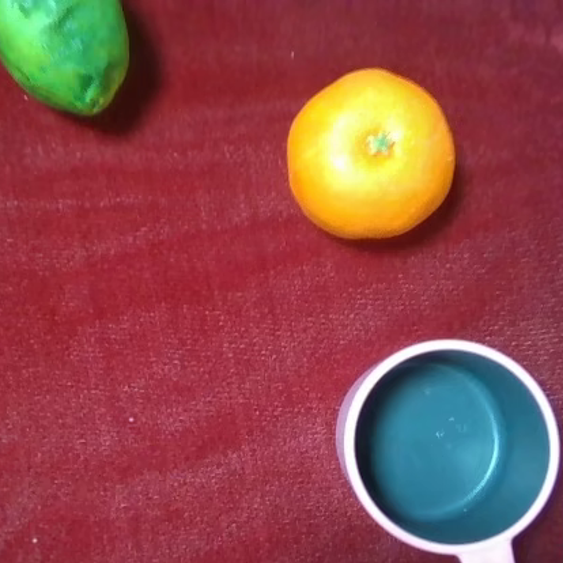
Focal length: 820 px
In the photo, the orange is found to the right of the gripper.
In this camera frame, the fingers aim at the orange once they move up.
